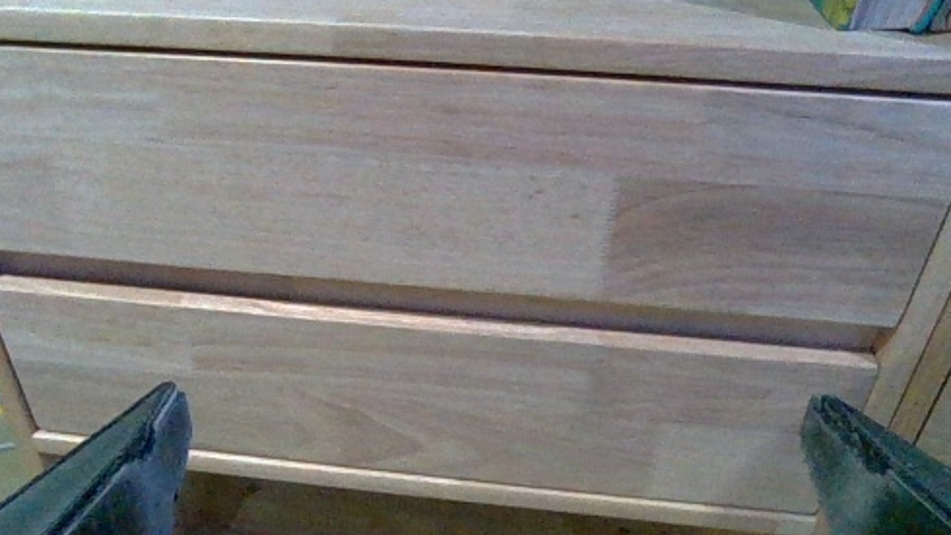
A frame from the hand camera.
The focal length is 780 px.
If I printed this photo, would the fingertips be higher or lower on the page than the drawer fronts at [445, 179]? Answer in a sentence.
In the photo, the fingertips appear lower than the drawer fronts at [445, 179].
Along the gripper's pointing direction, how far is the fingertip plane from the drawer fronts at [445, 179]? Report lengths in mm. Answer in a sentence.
Looking down the gripper's axis, the fingertips are behind the drawer fronts at [445, 179] by 294 mm.
